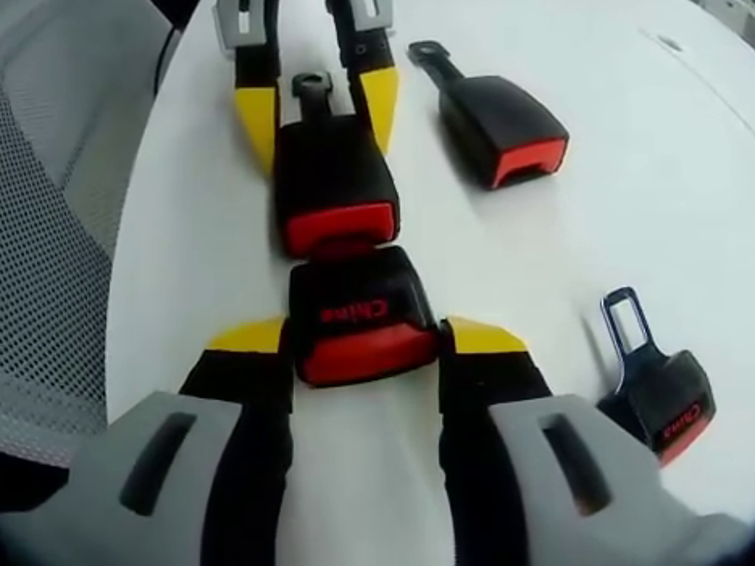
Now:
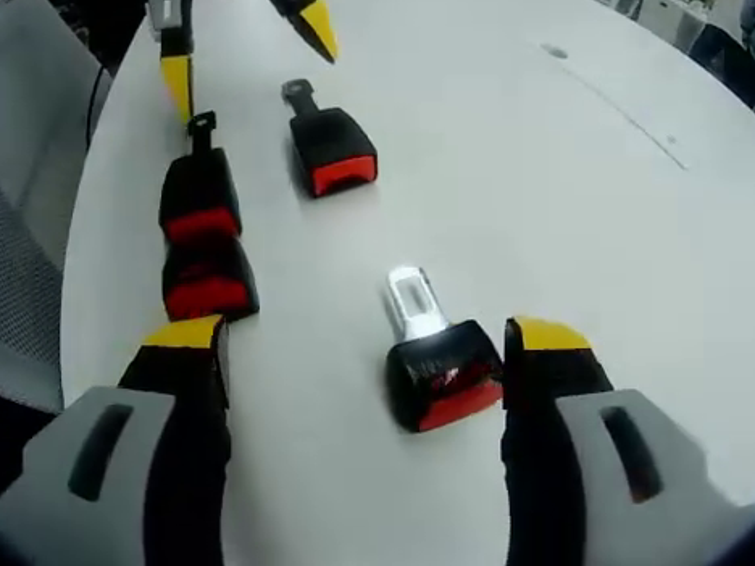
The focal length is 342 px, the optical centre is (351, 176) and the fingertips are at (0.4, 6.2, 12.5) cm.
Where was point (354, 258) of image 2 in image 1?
[548, 272]
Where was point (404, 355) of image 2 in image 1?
[630, 397]
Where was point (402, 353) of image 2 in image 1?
[628, 395]
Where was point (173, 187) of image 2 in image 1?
[290, 170]
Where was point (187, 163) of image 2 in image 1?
[305, 134]
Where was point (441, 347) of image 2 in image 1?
[668, 385]
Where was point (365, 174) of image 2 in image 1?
[550, 163]
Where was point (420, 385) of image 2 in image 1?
[651, 431]
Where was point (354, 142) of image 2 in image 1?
[540, 121]
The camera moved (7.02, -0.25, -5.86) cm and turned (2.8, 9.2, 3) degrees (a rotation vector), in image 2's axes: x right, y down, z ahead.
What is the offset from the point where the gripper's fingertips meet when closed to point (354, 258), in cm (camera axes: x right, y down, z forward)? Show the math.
Match in image 1: (548, 272)
Lens distortion: too large to triangulate
Depth by eye ~ 20.6 cm
Right of the camera ~ 0.1 cm
Down from the camera ~ 5.1 cm
Offset = (right, down, depth) - fingertips = (0.1, 5.1, 20.6) - (0.4, 6.2, 12.5) = (-0.3, -1.1, 8.1) cm
If I closed now, would that point be between the fingertips? no
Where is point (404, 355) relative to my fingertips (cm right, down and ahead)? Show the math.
Match in image 1: (630, 397)
Lens distortion: too large to triangulate
Depth by eye ~ 13.6 cm
Right of the camera ~ 2.3 cm
Down from the camera ~ 8.0 cm
Offset = (right, down, depth) - fingertips = (2.3, 8.0, 13.6) - (0.4, 6.2, 12.5) = (1.9, 1.8, 1.1) cm
If I closed now, would that point be between the fingertips? no
